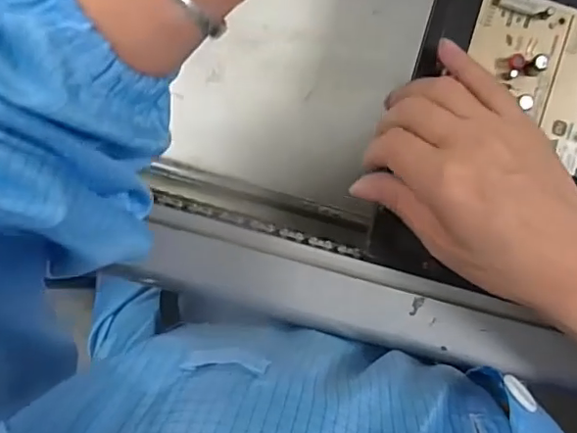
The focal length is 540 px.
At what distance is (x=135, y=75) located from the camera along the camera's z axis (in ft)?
0.808

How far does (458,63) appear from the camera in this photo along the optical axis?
0.286 metres

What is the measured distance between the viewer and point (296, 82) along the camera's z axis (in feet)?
1.416

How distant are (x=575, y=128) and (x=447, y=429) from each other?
0.653 feet

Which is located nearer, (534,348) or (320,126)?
(534,348)

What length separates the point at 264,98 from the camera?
43.6 centimetres

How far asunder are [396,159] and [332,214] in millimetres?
131

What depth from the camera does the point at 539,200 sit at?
24.1cm

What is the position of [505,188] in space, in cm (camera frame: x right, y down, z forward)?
(10.2, -1.3, 24.1)

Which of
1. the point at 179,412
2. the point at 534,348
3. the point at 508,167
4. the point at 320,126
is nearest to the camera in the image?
the point at 179,412

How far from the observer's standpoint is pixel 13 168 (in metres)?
0.229

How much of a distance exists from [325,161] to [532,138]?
19.7cm

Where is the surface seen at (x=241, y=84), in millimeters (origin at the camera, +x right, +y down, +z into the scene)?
(-34, -104, 435)

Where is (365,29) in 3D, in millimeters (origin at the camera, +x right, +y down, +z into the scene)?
(62, -146, 417)

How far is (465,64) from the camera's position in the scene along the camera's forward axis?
0.286 meters

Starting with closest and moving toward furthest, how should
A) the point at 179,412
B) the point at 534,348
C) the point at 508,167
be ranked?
the point at 179,412 < the point at 508,167 < the point at 534,348

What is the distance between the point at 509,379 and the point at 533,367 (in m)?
0.087

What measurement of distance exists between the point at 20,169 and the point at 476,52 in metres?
0.250

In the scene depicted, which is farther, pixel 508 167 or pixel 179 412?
pixel 508 167

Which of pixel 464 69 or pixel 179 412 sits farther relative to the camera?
pixel 464 69

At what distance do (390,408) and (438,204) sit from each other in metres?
0.097

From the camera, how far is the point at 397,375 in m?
0.282

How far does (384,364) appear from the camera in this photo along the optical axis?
29.5cm
